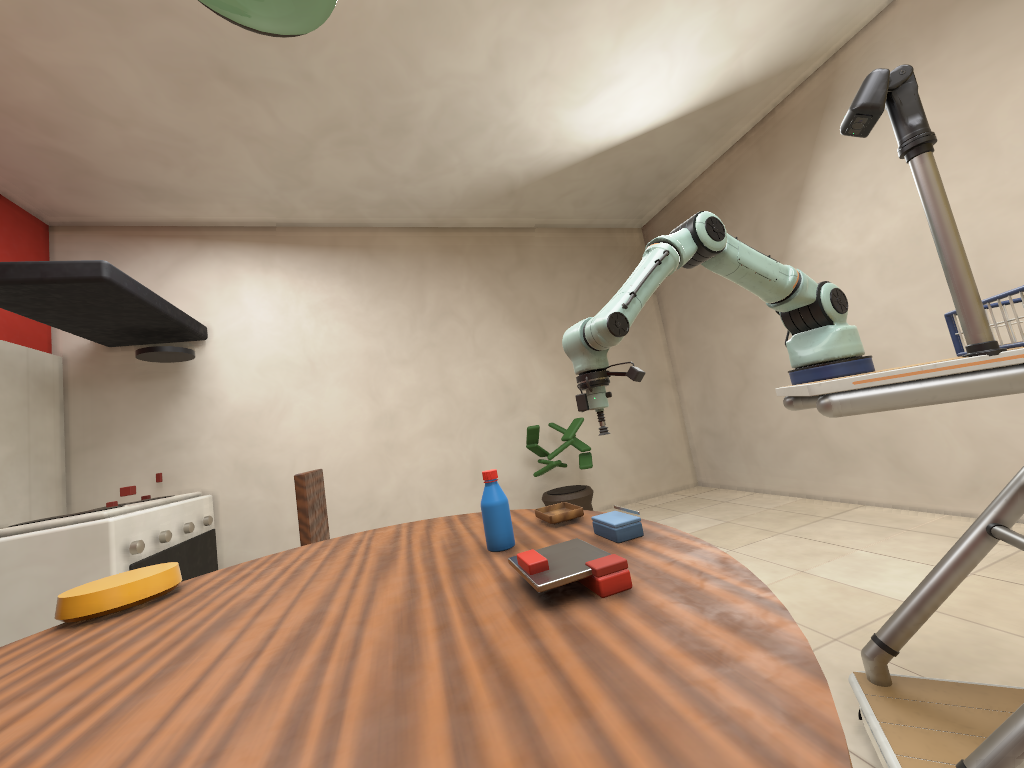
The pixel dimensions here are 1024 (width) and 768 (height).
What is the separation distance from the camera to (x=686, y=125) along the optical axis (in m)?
3.135

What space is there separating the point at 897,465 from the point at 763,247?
1.934 m

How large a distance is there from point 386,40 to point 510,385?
2725 mm

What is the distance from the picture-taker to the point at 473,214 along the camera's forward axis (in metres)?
3.877

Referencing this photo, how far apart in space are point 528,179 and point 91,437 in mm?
4063

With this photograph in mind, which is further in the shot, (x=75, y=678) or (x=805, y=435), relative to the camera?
(x=805, y=435)

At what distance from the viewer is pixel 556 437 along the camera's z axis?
3.991 m

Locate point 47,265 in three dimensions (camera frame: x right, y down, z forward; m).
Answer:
(-2.458, -0.627, 2.031)

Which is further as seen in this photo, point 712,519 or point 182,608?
point 712,519

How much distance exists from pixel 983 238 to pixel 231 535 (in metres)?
5.337

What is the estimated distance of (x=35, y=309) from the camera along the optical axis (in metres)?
2.272

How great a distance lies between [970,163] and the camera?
7.048 feet

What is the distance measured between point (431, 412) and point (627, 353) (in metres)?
2.312

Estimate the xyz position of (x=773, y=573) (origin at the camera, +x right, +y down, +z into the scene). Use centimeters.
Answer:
(139.4, 101.0, 204.6)

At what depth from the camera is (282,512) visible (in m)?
3.179

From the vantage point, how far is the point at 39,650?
2.191 ft

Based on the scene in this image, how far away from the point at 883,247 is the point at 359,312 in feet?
13.331

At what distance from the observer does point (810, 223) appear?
116.42 inches

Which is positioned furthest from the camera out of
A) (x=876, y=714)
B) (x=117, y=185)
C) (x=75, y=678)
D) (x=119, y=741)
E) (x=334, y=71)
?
(x=117, y=185)

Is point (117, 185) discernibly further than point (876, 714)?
Yes

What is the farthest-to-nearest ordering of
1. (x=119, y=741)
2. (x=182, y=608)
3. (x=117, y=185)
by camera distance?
(x=117, y=185) > (x=182, y=608) > (x=119, y=741)

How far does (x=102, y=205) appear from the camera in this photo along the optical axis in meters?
2.928

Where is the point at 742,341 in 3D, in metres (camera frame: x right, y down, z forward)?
(2.185, -0.403, 3.638)
